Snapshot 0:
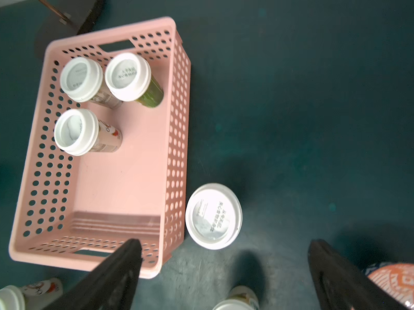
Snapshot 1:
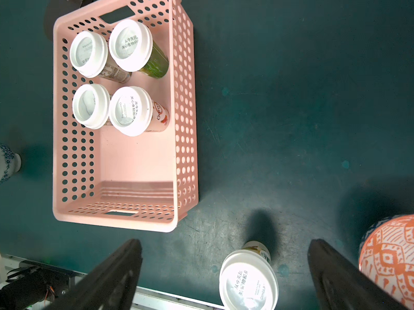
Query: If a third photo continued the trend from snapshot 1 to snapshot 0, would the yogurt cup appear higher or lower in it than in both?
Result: lower
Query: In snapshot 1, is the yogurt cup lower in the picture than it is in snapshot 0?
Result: no
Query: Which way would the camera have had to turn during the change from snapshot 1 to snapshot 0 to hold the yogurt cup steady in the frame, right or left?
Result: right
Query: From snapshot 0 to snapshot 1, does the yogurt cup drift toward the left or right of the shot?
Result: left
